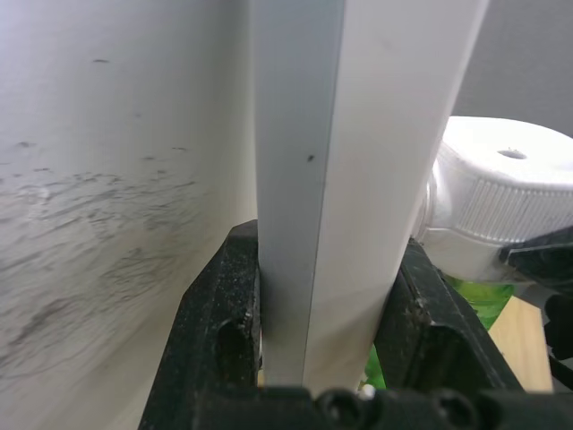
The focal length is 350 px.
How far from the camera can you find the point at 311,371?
8.0 centimetres

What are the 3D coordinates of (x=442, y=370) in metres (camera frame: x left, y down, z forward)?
(-0.028, 0.027, 0.062)

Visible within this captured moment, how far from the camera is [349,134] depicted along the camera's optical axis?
0.170 feet

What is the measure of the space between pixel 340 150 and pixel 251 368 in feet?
0.138

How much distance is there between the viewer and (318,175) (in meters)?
0.054

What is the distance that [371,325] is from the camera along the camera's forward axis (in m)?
0.074

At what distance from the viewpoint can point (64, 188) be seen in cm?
7.0

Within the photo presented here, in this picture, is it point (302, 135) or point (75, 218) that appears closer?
point (302, 135)

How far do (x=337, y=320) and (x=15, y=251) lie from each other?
0.212ft

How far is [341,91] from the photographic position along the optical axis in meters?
0.049

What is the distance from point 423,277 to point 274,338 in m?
0.035

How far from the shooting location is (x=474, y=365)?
57 millimetres

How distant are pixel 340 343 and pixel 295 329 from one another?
0.011 m

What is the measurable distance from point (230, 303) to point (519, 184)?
77 mm

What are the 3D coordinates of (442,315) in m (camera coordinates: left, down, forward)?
(-0.027, 0.017, 0.061)

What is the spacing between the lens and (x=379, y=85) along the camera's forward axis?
0.163ft

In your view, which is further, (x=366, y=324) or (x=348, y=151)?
(x=366, y=324)

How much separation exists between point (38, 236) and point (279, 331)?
0.053m

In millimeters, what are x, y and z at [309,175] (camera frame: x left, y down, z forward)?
(-3, -6, 55)

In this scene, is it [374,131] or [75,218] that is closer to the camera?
[374,131]

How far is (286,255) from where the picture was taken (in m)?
0.063
